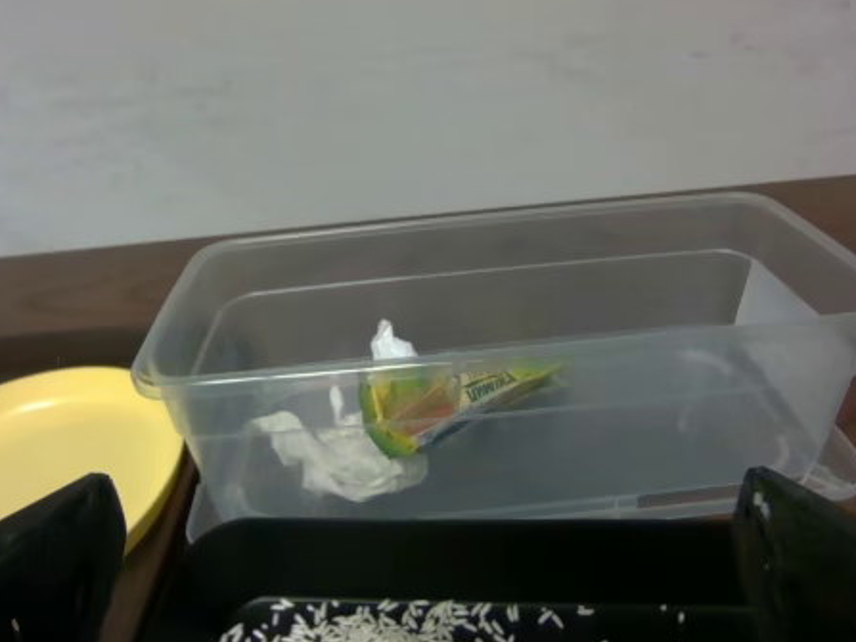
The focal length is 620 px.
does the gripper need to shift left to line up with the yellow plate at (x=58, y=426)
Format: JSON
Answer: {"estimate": true}
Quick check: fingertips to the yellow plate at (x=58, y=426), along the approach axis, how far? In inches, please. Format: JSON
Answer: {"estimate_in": 9.5}
